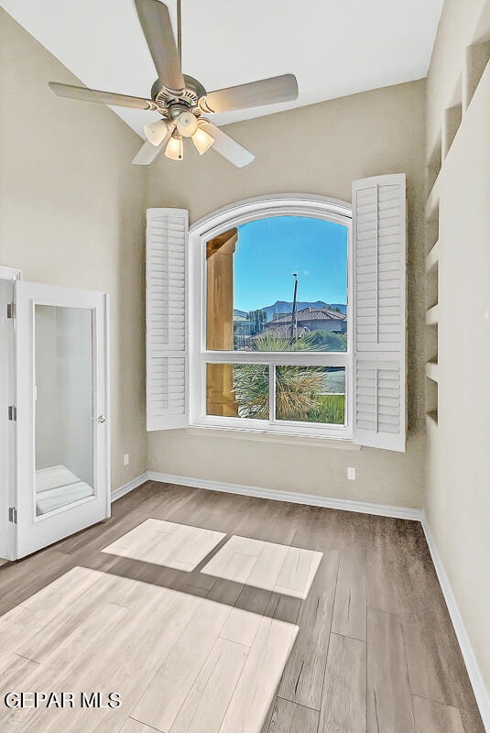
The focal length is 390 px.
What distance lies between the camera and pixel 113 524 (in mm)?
3051

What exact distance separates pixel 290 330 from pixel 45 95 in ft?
8.49

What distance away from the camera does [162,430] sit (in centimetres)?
388

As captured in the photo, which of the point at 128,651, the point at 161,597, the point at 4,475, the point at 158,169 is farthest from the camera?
the point at 158,169

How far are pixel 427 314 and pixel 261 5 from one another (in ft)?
7.51

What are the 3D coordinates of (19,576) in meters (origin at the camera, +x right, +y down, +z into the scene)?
(-1.35, 1.25, 2.32)

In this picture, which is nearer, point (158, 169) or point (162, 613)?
point (162, 613)

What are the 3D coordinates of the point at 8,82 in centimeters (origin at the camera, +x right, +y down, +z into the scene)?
(-153, -183, 251)

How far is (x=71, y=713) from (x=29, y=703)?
0.59 ft

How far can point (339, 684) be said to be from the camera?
1.60 metres

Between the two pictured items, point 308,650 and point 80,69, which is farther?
point 80,69

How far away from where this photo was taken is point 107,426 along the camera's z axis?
3162 millimetres

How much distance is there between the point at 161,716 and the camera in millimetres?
1449

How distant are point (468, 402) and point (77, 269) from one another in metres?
2.87

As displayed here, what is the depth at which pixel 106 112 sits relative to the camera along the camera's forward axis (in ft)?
10.9

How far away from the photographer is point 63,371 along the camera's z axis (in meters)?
2.90

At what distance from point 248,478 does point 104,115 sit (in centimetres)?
344

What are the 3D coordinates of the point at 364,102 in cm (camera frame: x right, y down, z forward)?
(98, -217, 318)

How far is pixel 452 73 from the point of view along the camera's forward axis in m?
2.12

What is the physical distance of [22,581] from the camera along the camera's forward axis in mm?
2270

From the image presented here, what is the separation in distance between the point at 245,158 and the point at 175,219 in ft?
5.07

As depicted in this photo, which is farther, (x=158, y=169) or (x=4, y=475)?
(x=158, y=169)

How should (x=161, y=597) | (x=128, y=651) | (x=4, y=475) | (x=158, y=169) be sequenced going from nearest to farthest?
(x=128, y=651)
(x=161, y=597)
(x=4, y=475)
(x=158, y=169)
